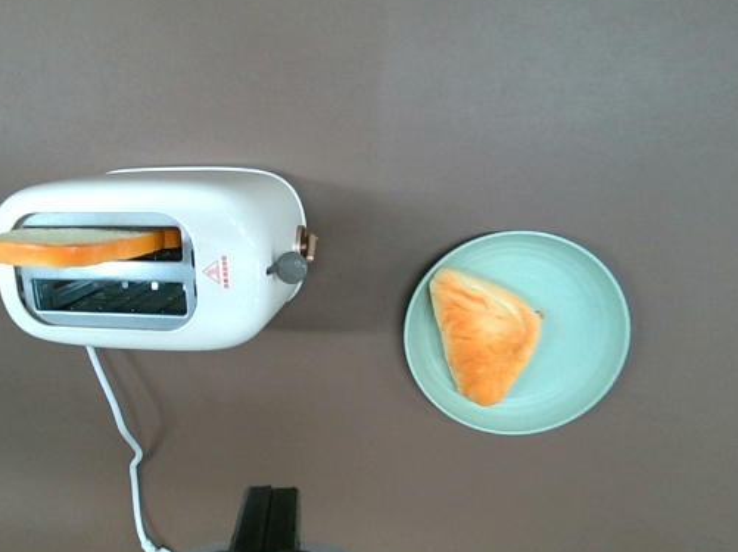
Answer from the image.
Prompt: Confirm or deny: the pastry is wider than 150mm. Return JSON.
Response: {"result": false}

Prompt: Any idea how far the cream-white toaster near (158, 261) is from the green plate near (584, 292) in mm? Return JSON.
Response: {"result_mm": 373}

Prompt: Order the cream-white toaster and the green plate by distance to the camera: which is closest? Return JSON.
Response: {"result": "cream-white toaster"}

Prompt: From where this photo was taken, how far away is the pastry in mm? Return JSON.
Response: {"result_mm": 499}

